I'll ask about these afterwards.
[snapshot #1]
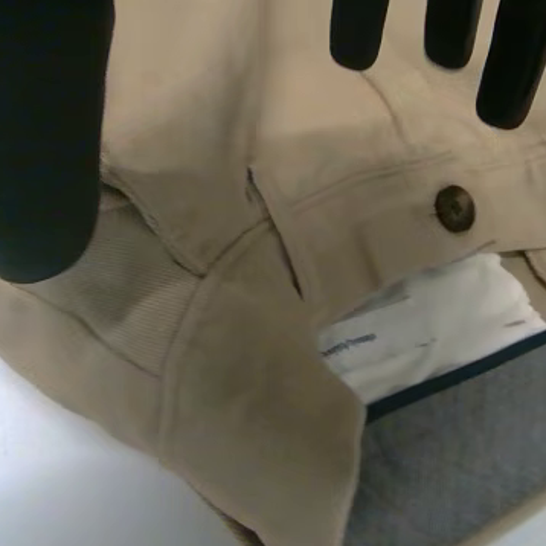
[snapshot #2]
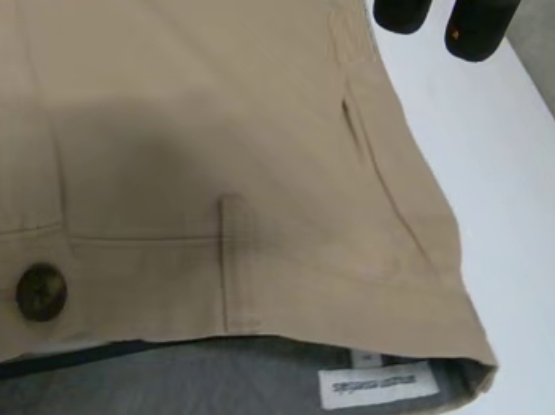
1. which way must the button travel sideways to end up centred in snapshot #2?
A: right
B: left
A: right
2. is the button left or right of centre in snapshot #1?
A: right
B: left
A: right
